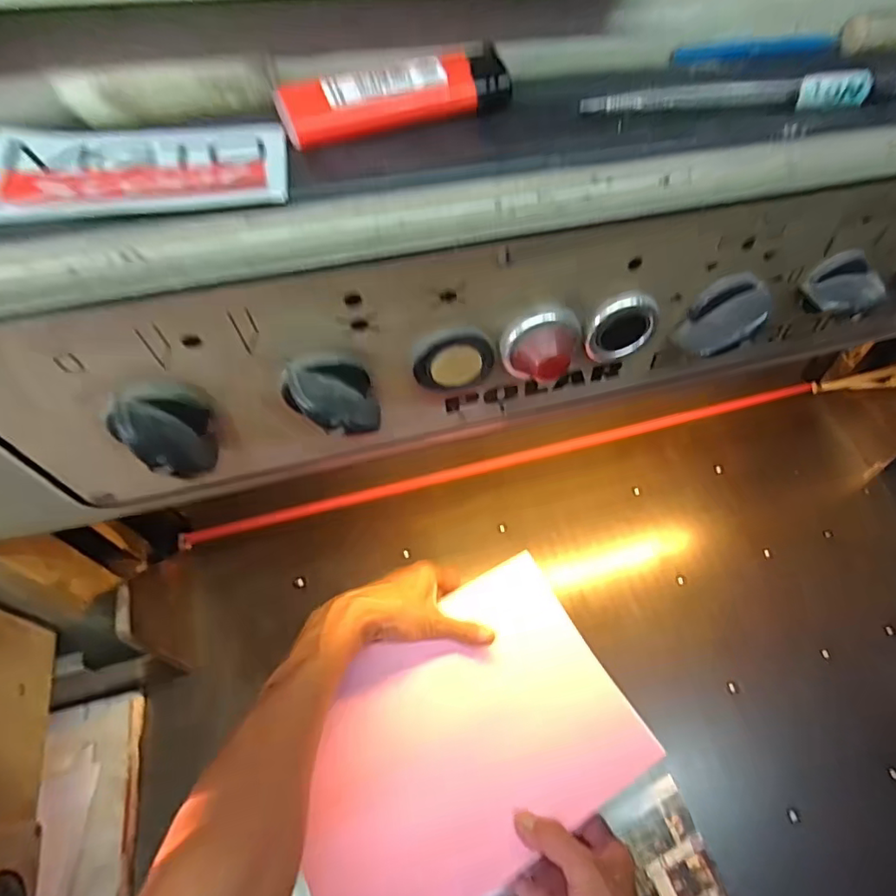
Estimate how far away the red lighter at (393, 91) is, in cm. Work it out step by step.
Endpoints: (280, 120), (506, 71)
Actual size ≈ 8.0 cm
Size in the image = √((506 - 280)² + (120 - 71)²) = 231 px
Focal length ≈ 550 px
Depth = focal length × actual size / size in the image = 550 × 8.0 / 231 = 19.0 cm
